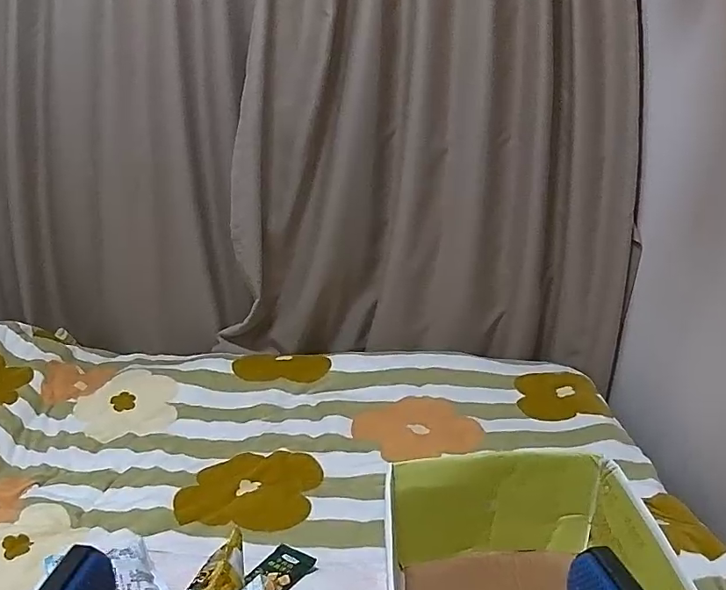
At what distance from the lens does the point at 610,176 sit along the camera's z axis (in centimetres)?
141.5

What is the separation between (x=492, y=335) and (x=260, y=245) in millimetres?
780

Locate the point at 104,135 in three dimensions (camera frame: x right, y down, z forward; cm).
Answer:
(-76.8, -51.8, 145.5)

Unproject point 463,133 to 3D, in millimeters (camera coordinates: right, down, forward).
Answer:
(281, -459, 1445)

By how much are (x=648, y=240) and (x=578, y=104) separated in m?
0.42

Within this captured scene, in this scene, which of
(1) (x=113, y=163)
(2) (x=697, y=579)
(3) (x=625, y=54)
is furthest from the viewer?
(1) (x=113, y=163)

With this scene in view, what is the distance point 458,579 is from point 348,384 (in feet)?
2.79

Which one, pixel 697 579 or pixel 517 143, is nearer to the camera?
pixel 697 579

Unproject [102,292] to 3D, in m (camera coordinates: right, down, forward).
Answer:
(-0.865, -0.036, 1.649)

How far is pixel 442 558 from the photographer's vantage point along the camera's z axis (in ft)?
1.75

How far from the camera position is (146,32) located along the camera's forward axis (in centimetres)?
136.0

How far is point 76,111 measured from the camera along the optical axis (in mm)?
1448

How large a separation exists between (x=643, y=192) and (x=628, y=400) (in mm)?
615

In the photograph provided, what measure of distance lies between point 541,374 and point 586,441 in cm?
34.1

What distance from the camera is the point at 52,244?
1601 millimetres

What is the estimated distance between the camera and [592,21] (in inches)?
51.22

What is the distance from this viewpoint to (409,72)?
138.9 centimetres

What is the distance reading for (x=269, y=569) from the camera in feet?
1.69

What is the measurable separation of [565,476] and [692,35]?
1.16 m

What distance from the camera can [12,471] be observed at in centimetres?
94.5

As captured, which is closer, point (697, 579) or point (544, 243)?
point (697, 579)

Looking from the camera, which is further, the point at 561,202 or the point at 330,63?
the point at 561,202

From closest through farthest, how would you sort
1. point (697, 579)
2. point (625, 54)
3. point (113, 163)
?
point (697, 579), point (625, 54), point (113, 163)
